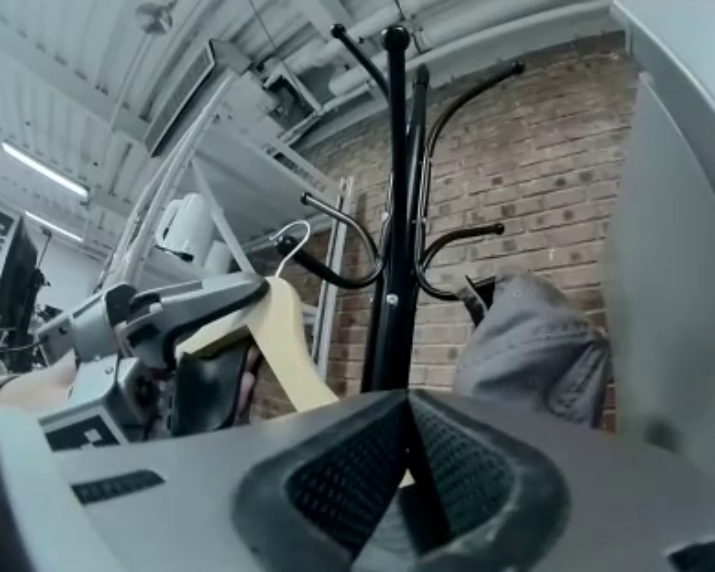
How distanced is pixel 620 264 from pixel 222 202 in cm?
141.3

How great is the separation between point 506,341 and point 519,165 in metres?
0.838

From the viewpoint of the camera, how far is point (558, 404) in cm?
15.6

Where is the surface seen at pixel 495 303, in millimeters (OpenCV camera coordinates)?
(107, 15, 199)

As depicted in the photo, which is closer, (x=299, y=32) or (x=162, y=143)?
(x=299, y=32)

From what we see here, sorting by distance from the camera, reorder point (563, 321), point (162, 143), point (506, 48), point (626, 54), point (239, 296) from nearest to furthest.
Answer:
point (563, 321), point (239, 296), point (626, 54), point (506, 48), point (162, 143)

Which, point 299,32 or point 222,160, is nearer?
point 222,160

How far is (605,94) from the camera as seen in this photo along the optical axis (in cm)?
58.5

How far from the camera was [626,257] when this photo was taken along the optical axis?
1.057 feet

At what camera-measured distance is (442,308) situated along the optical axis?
81.6 centimetres

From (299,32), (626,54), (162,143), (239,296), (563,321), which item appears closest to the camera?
(563,321)

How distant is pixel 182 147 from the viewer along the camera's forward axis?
2.076 ft

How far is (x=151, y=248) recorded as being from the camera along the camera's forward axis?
0.593 metres

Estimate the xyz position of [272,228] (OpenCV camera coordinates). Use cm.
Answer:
(-44.1, -28.9, 140.3)

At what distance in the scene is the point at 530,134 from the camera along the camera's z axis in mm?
751

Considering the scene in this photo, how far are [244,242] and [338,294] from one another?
0.829 meters

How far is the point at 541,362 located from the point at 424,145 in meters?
0.319

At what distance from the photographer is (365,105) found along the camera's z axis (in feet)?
4.668

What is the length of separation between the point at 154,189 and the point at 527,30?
171.9cm

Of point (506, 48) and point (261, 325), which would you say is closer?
point (261, 325)

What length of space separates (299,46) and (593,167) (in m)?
1.676

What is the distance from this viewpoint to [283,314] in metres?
0.205

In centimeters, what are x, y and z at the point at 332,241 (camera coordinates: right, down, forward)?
(-9.9, -17.6, 109.0)
